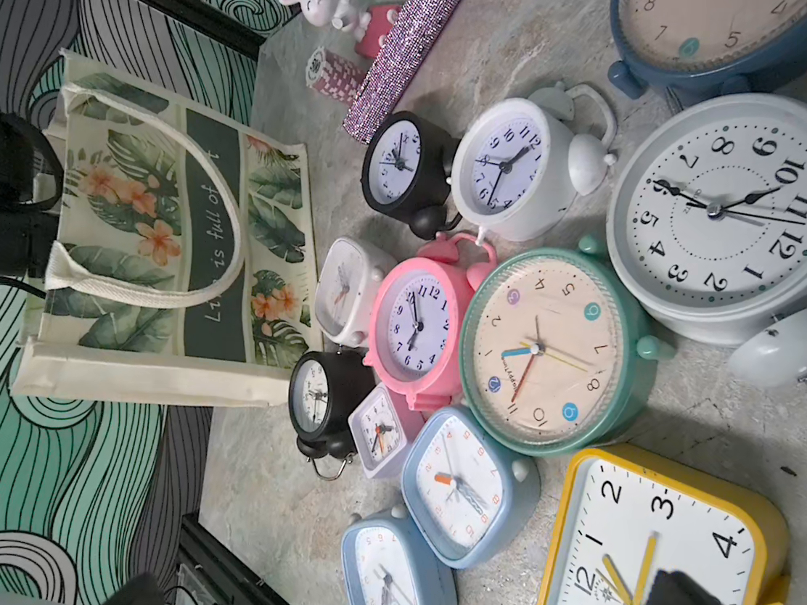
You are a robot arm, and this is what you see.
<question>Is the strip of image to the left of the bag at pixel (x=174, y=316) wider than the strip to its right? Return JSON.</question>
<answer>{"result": "no"}</answer>
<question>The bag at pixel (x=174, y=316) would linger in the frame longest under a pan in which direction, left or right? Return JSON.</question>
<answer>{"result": "left"}</answer>
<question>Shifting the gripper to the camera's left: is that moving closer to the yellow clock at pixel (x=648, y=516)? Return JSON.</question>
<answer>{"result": "no"}</answer>
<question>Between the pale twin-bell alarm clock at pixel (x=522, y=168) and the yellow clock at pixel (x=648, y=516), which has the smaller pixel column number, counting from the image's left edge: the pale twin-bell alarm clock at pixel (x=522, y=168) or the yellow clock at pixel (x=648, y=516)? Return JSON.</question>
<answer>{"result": "the pale twin-bell alarm clock"}</answer>
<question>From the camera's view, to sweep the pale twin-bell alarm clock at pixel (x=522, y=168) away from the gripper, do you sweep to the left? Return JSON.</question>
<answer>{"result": "no"}</answer>
